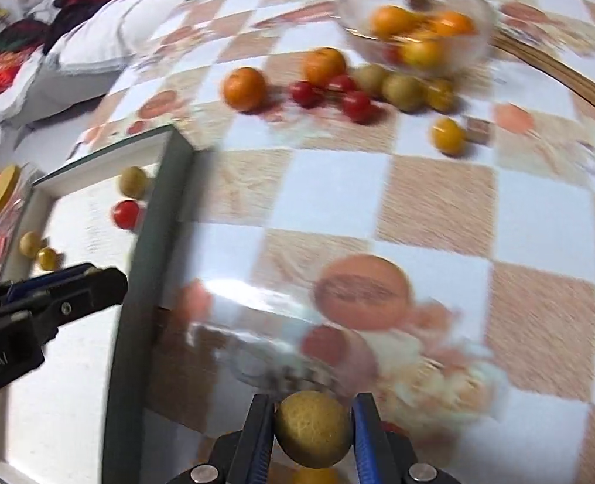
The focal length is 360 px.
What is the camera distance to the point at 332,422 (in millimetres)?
100

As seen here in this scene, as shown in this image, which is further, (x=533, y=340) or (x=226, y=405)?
(x=226, y=405)

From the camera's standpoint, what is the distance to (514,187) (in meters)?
0.186

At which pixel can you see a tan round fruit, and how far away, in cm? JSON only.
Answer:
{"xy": [313, 428], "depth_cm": 9.8}

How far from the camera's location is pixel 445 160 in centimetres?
20.7

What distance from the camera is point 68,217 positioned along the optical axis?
1.016 feet

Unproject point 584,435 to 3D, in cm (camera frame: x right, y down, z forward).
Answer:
(14.0, 8.5, 11.4)

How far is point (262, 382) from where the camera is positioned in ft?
0.588

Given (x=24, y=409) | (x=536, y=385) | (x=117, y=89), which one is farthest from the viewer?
(x=117, y=89)

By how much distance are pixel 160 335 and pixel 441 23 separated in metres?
0.308

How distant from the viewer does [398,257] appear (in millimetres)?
188

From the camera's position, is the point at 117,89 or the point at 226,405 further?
the point at 117,89

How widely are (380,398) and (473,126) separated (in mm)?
183

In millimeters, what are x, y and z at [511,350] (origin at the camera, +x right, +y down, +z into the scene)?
(104, 48, 147)

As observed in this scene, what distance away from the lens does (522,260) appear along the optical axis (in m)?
0.165

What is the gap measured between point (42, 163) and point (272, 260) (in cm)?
214.7

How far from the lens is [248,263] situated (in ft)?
0.709

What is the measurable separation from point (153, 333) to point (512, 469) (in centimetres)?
22.1

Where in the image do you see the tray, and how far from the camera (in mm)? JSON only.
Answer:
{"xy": [57, 413], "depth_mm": 210}
